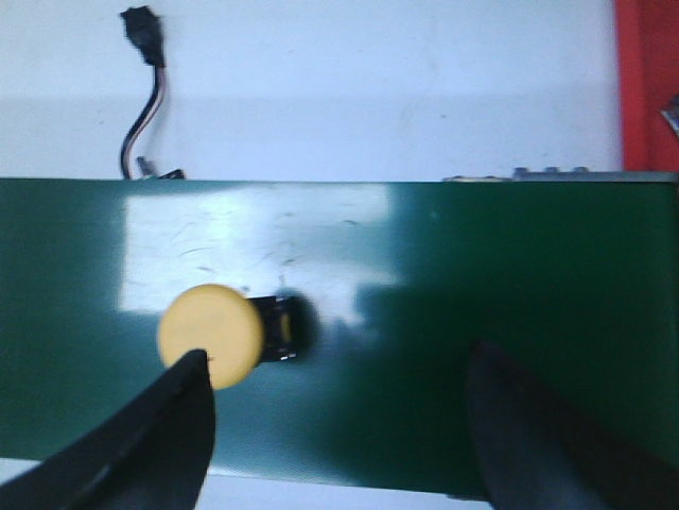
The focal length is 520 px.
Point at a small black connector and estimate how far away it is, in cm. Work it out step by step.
Position in the image: (142, 23)
Edge pixels: (131, 41), (161, 33)
Span in pixels = sqrt((161 - 131)^2 + (41 - 33)^2) = 31 px
True span ≈ 2.0 cm
Depth = focal length * true span / span in pixels = 520 * 2.0 / 31 = 33.5 cm
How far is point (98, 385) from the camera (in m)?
0.264
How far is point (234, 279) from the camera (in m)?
0.263
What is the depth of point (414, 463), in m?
0.245
